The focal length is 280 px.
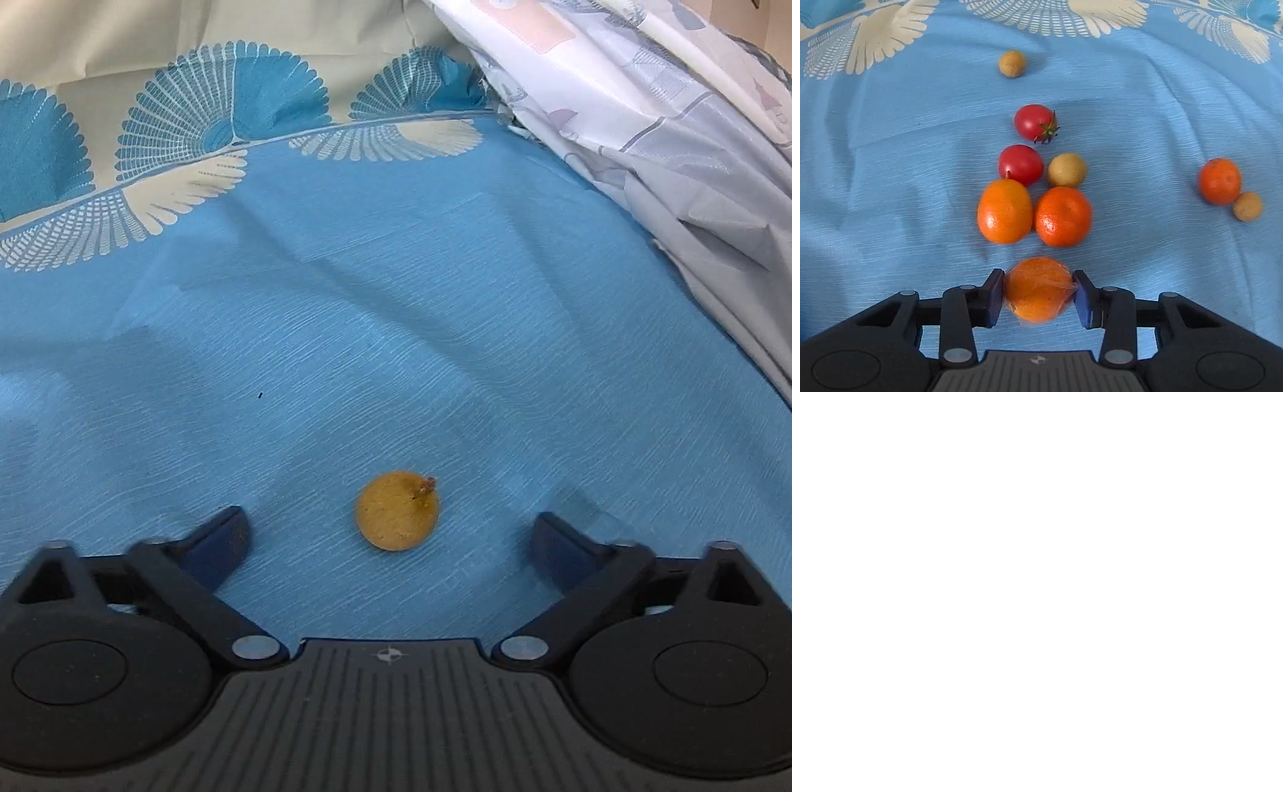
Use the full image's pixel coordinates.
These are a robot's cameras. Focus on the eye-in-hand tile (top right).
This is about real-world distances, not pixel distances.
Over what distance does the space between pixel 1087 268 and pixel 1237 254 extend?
5.02 inches

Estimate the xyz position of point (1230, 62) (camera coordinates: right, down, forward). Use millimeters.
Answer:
(262, -191, 283)

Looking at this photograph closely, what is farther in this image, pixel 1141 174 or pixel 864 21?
pixel 864 21

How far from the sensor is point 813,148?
20.1 cm

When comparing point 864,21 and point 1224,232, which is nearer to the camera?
point 1224,232

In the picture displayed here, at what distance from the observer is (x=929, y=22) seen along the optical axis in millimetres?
273

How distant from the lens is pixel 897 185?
0.190 meters

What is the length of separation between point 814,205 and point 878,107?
0.365 feet

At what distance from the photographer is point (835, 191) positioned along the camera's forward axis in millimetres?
187

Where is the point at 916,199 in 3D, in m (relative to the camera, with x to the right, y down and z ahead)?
(-0.091, 0.001, 0.185)

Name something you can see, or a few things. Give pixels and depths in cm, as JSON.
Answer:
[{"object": "blue cloth", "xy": [864, 184], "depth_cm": 19.0}, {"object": "small tan fruit", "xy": [1067, 170], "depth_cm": 17.7}, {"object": "plastic-wrapped orange", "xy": [1038, 289], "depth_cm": 12.5}]

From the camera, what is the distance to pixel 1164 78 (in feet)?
0.821

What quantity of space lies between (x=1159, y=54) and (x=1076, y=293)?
0.281m

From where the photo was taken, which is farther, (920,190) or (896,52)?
(896,52)

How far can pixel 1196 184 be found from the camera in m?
0.200

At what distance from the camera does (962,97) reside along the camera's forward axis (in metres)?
0.227

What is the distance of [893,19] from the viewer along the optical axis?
0.901 feet

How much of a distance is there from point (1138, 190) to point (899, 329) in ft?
0.581
